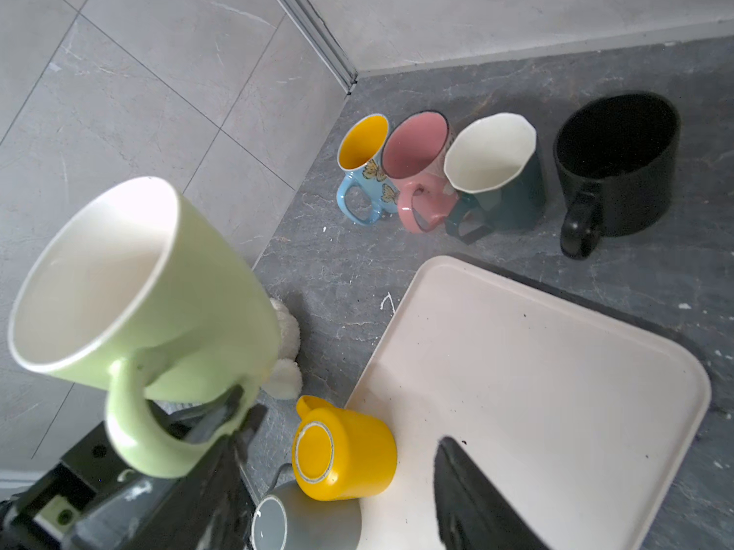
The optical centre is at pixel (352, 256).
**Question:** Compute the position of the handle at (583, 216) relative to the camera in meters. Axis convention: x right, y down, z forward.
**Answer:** 0.209, -0.036, 0.276

